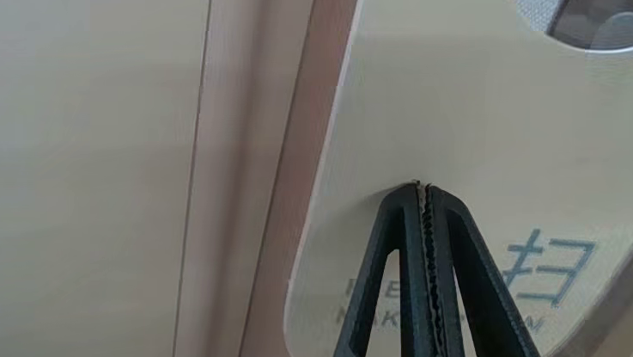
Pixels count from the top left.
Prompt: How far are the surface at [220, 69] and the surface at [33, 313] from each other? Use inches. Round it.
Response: 12

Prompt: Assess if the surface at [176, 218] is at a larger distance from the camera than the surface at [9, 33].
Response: yes

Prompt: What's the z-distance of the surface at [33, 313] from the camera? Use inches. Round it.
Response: 22

